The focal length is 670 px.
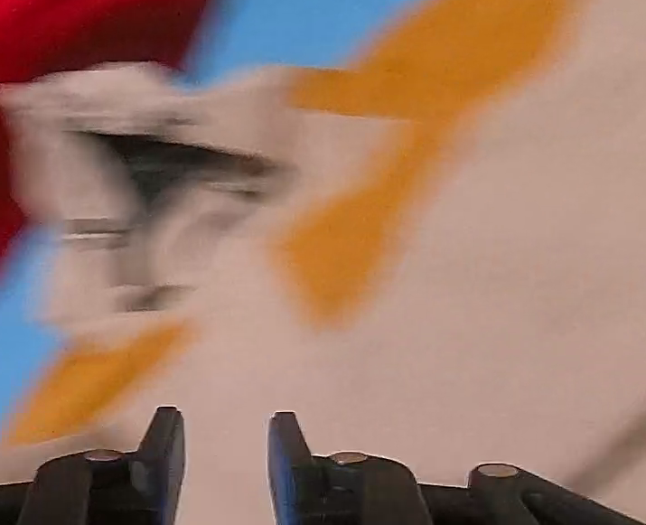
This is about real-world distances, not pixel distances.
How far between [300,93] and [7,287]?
0.46 meters

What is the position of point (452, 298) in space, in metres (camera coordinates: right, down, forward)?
(0.050, 0.014, 0.261)

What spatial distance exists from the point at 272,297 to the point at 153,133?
0.17 meters

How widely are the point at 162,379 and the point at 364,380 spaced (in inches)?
5.53

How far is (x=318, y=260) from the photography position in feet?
1.06

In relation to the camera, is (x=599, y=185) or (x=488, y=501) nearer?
(x=488, y=501)

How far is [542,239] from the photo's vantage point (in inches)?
9.64

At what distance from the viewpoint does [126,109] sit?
1.469 ft

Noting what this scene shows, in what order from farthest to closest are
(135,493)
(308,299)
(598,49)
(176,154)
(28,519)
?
(176,154), (308,299), (598,49), (135,493), (28,519)

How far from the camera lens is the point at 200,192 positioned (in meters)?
0.47

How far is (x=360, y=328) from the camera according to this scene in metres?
0.28

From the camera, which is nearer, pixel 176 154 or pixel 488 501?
pixel 488 501

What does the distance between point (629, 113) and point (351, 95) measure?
20.2cm

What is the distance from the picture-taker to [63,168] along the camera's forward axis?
54.3cm

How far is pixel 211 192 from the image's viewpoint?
1.506 feet

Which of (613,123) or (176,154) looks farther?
(176,154)

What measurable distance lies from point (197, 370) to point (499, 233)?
0.17 metres

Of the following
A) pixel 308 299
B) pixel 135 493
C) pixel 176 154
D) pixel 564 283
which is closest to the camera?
pixel 135 493

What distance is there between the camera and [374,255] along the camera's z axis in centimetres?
29.9

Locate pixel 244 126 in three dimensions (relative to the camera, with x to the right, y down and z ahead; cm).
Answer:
(-4.7, -8.3, 40.6)

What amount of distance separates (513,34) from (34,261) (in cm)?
56.1

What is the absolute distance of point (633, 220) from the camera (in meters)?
0.22

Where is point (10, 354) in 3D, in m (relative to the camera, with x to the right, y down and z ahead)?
(-0.300, 0.090, 0.602)
